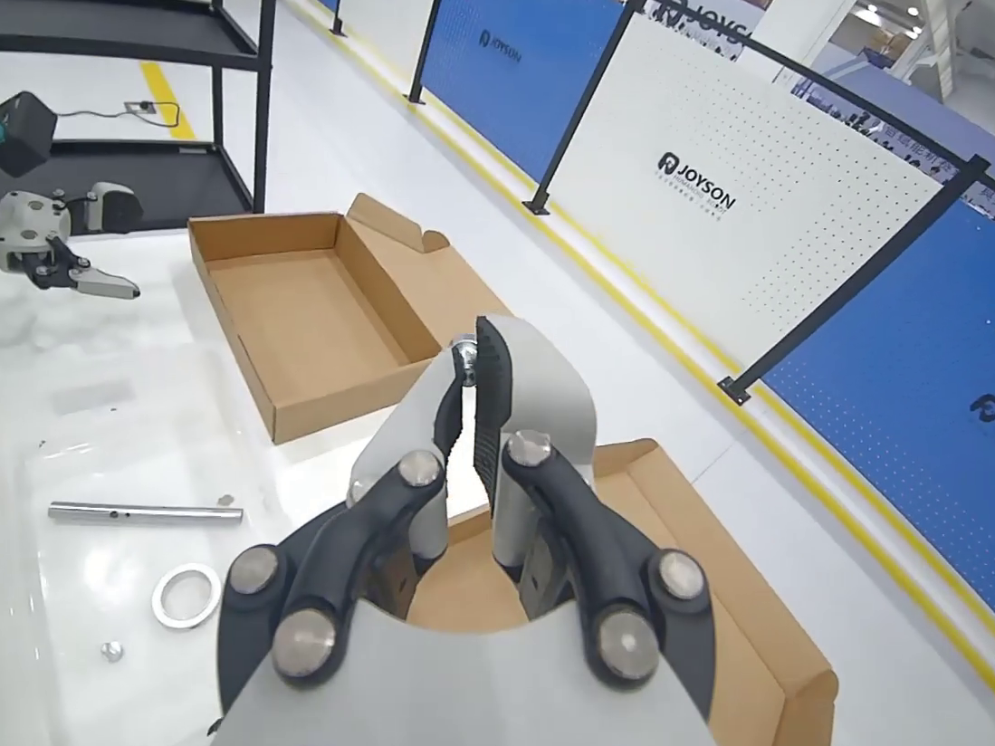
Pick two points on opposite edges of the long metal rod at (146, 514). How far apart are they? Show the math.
True size ≈ 15.0 cm
Edges: (48, 511), (242, 518)
Size in pixels = √((242 - 48)² + (518 - 511)²) = 194 px
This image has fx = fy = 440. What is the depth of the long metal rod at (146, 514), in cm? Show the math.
Distance = focal length × true size / size in pixels = 440 × 15.0 / 194 = 34.0 cm
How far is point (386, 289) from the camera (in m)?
0.616
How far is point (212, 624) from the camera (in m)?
0.333
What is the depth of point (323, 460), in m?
0.457
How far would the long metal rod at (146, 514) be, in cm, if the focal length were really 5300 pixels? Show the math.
Distance = focal length × true size / size in pixels = 5300 × 15.0 / 194 = 409.8 cm
